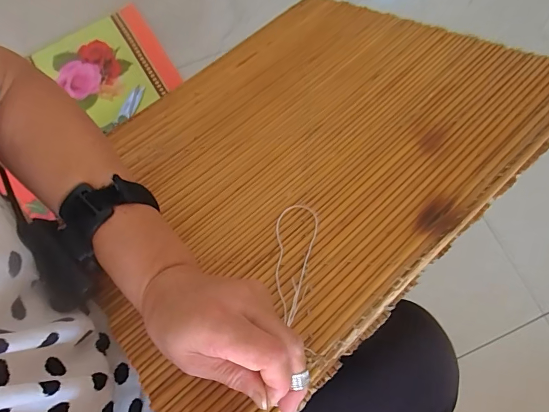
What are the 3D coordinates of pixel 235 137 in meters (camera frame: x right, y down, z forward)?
(-0.043, -0.074, 0.438)

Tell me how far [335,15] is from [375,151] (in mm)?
259

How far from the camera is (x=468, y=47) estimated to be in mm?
433

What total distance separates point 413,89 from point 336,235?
0.19 m

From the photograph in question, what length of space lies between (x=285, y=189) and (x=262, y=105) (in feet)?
0.46

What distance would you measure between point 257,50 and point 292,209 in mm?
286

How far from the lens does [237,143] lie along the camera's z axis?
0.43 m

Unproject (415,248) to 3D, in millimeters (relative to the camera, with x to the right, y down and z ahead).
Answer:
(112, 35, 301)

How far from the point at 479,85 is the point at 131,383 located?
1.407 feet

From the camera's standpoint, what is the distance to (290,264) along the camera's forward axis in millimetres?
316

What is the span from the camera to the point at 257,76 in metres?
0.50

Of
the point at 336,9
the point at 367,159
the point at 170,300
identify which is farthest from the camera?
the point at 336,9

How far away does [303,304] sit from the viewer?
292 mm

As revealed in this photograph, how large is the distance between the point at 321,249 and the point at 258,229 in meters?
0.06

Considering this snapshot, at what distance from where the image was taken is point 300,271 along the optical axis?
310 mm

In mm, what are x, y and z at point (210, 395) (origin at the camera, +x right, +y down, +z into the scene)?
(-46, 136, 259)

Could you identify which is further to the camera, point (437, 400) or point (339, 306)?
point (437, 400)

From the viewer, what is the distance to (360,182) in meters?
0.36

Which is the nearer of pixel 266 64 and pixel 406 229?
pixel 406 229

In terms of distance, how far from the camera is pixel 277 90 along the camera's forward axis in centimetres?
48.0

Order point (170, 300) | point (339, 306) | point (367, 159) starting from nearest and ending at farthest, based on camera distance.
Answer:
1. point (170, 300)
2. point (339, 306)
3. point (367, 159)

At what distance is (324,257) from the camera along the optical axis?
316 mm

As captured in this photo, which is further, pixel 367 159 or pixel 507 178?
pixel 367 159
